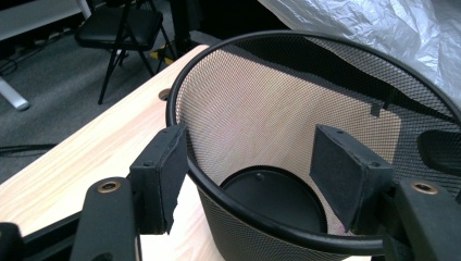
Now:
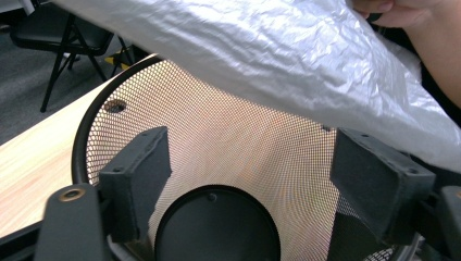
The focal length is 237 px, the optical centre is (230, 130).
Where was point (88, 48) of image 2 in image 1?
[138, 44]
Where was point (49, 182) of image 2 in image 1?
[118, 159]
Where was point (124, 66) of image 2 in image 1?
[168, 60]
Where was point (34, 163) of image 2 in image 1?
[106, 144]
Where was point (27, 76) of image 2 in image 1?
[86, 73]
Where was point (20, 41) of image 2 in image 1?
[82, 41]
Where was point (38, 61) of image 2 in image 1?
[94, 59]
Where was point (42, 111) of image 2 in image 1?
[100, 103]
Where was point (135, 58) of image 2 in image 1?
[177, 52]
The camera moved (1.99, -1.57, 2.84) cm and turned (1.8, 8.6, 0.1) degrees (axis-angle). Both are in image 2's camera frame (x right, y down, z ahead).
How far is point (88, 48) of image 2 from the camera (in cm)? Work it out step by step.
Same point in image 1: (138, 44)
Lens distortion: small
Without the rotation = (138, 44) rotated by (-1.8, -8.6, -0.1) degrees = (95, 47)
Shift in x = 95 − 88 = 7 px, too small to triangulate
Depth ≈ 108.0 cm
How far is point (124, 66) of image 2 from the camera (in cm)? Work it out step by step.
Same point in image 1: (168, 60)
Lens distortion: small
Without the rotation = (168, 60) rotated by (-1.8, -8.6, -0.1) degrees = (129, 65)
Shift in x = 129 − 124 = 5 px, too small to triangulate
Depth ≈ 169.7 cm
